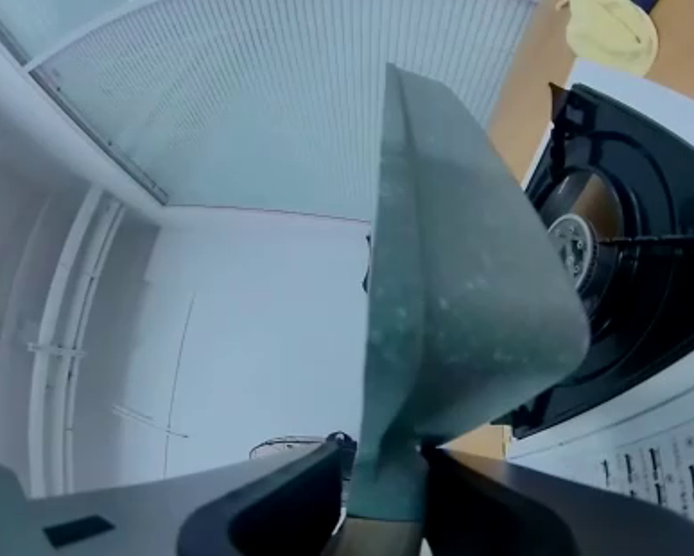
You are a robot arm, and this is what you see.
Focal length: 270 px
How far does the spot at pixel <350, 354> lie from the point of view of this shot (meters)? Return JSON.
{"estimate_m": 1.36}
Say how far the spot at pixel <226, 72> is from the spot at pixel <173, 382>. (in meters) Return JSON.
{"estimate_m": 1.55}
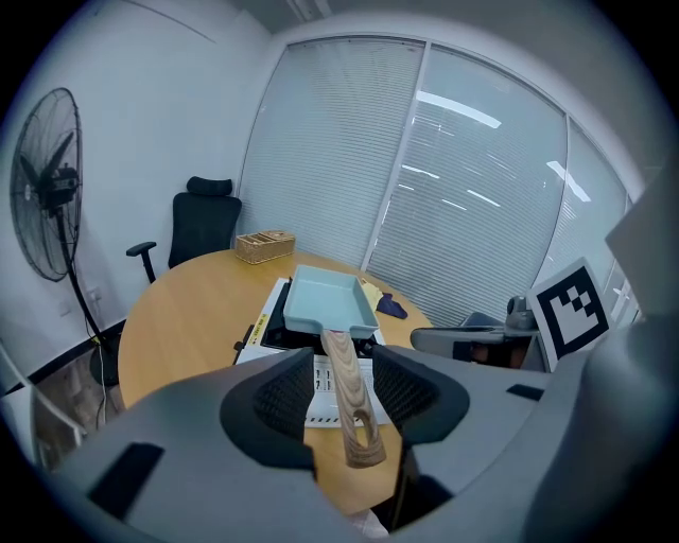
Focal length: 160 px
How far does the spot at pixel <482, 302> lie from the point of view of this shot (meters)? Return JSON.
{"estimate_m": 0.76}
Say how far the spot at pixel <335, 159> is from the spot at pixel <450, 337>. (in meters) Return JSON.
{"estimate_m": 0.95}
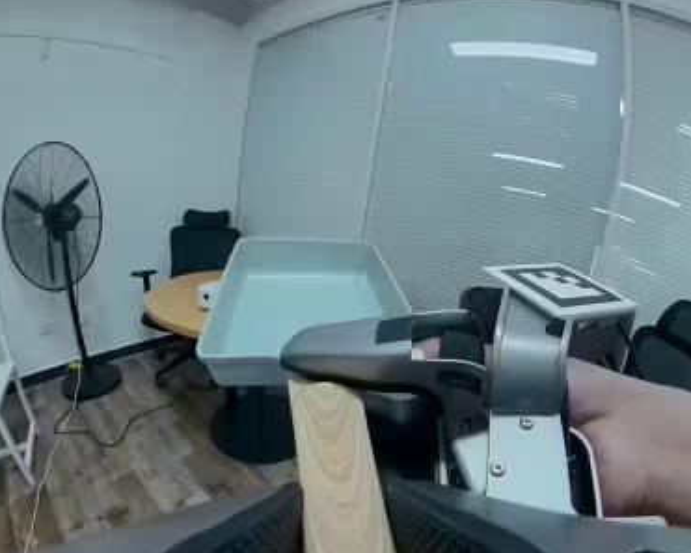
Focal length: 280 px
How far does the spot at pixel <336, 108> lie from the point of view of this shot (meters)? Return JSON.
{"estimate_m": 1.50}
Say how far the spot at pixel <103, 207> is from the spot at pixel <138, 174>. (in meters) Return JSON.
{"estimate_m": 0.30}
